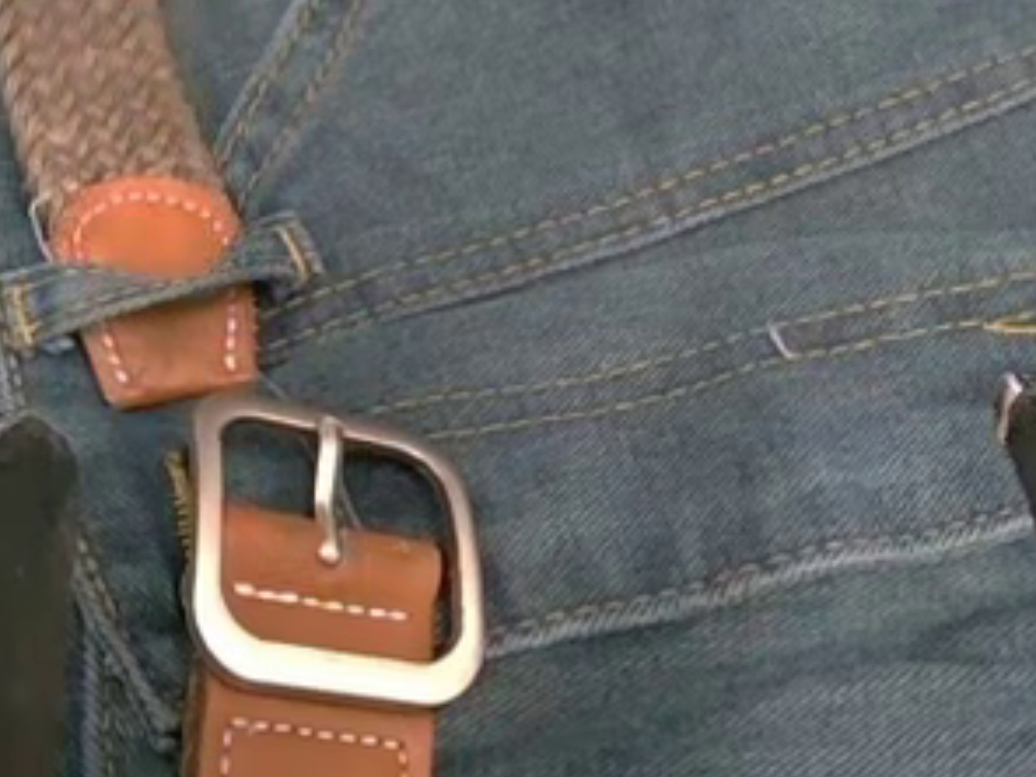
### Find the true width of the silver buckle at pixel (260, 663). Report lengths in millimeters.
38 mm

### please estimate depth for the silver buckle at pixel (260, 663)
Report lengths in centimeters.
16.8 cm

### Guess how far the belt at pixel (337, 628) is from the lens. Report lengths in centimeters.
17.6 cm

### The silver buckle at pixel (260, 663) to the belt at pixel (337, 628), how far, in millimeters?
13 mm

